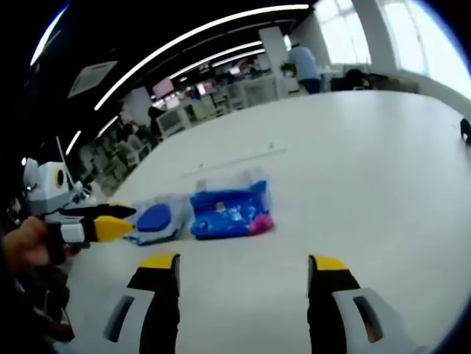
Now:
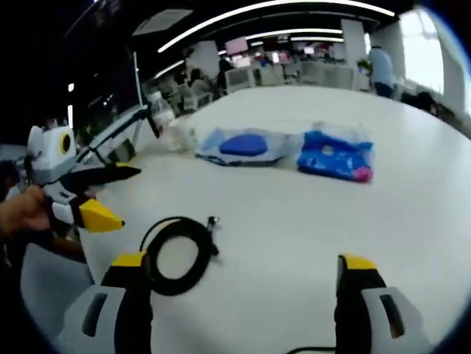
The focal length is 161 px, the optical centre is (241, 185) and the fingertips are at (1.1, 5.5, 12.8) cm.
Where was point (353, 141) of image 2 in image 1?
[246, 186]
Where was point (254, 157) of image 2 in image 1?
[160, 233]
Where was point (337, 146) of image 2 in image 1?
[230, 198]
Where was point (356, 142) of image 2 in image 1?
[249, 185]
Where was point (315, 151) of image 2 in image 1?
[208, 211]
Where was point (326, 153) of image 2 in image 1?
[219, 210]
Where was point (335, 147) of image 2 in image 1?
[227, 200]
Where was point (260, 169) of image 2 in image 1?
[168, 243]
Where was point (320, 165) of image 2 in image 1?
[212, 228]
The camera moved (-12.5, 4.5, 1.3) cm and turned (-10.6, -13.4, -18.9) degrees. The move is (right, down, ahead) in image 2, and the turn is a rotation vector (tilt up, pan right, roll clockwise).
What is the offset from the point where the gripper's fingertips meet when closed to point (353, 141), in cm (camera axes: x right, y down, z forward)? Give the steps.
Match in image 1: (246, 186)
Lens distortion: too large to triangulate
Depth by eye ≈ 22.3 cm
Right of the camera ≈ 19.5 cm
Down from the camera ≈ -7.5 cm
From the fingertips = (right, down, depth) − fingertips = (19.5, -7.5, 22.3) − (1.1, 5.5, 12.8) = (18.4, -13.0, 9.5) cm
If I closed now, would that point be between the fingertips? no
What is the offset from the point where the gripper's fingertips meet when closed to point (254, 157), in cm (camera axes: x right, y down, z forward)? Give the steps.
Match in image 1: (160, 233)
Lens distortion: too large to triangulate
Depth by eye ≈ 29.4 cm
Right of the camera = (x − centre x) × depth / focal length = (254 − 241) × 29.4 / 161 = 2.4 cm
Down from the camera = (y − centre y) × depth / focal length = (157 − 185) × 29.4 / 161 = -5.1 cm
From the fingertips = (right, down, depth) − fingertips = (2.4, -5.1, 29.4) − (1.1, 5.5, 12.8) = (1.3, -10.6, 16.6) cm
If I closed now, would that point be between the fingertips? no
